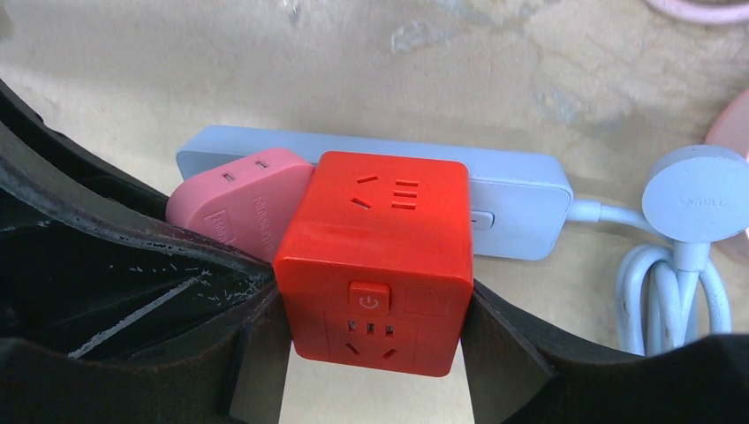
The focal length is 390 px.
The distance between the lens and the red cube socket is 11.0 centimetres.
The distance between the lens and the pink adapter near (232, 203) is 12.9 centimetres.
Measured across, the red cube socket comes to 5.7 centimetres.
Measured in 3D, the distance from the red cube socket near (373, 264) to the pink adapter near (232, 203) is 5.5 centimetres.
